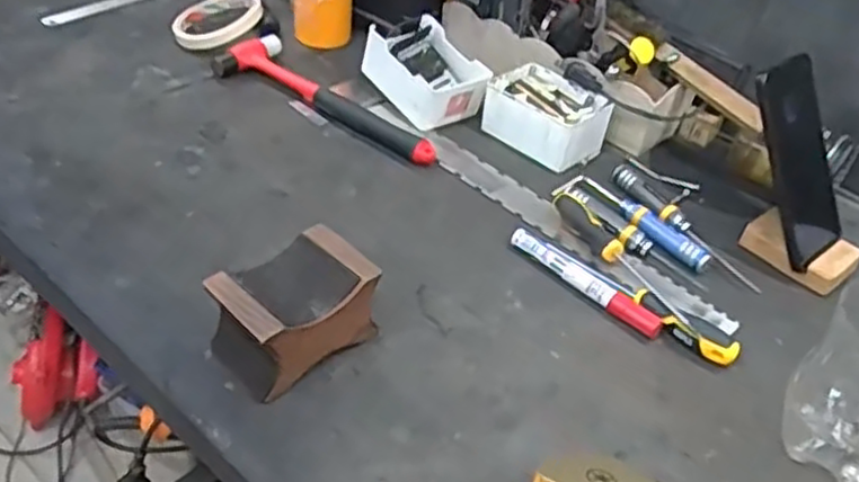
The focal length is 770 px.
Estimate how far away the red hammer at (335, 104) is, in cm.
73.2
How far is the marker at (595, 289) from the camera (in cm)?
57.4
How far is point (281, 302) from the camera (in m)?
0.46
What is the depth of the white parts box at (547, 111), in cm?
72.3
